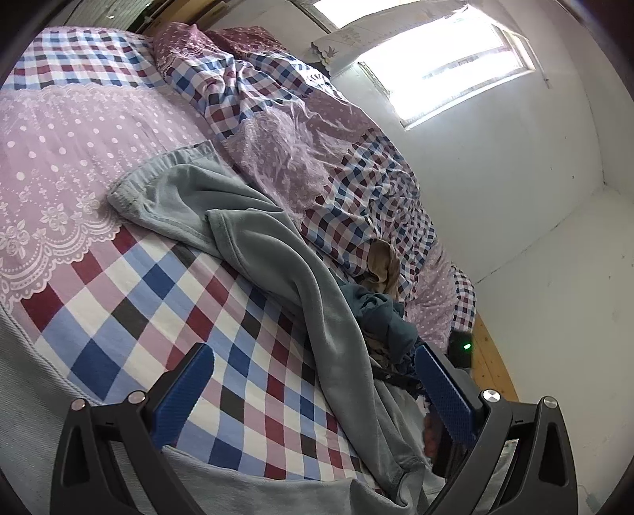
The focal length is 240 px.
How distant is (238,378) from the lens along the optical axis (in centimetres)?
18.6

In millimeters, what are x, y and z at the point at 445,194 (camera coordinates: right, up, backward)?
(733, 436, -1136)

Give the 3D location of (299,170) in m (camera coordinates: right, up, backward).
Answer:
(-0.026, 0.219, -0.481)

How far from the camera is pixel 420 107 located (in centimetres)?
97.4

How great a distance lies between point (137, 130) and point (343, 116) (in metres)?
0.593

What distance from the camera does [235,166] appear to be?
39.1cm

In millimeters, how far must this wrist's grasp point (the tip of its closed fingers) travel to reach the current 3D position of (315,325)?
154

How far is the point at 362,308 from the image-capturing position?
0.498m

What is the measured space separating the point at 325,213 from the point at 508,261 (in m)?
1.601

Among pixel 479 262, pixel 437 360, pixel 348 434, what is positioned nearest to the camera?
pixel 437 360

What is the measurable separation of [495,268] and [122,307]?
189.5cm

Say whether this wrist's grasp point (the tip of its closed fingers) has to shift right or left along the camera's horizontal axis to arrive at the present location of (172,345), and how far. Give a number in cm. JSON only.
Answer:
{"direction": "left", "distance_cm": 9.7}

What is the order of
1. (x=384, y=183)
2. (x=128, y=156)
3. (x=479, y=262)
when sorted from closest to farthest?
(x=128, y=156) → (x=384, y=183) → (x=479, y=262)

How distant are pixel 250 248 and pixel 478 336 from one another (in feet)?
4.691

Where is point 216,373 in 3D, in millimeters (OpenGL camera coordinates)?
(-74, -77, -168)

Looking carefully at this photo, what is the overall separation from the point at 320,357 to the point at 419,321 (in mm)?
658

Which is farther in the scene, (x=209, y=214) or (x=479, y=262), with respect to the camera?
(x=479, y=262)

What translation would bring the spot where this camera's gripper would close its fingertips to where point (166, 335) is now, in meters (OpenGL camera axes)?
(-0.102, -0.008, -0.015)

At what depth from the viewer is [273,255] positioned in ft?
0.894

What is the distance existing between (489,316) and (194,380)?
5.362ft

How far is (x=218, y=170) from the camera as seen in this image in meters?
0.310

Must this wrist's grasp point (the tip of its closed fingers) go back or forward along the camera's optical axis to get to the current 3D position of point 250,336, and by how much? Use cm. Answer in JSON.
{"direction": "forward", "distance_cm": 10.0}

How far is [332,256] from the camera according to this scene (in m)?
0.547

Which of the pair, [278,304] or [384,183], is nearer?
[278,304]

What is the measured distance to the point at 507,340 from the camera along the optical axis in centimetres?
102.0

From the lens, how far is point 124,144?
0.604 feet
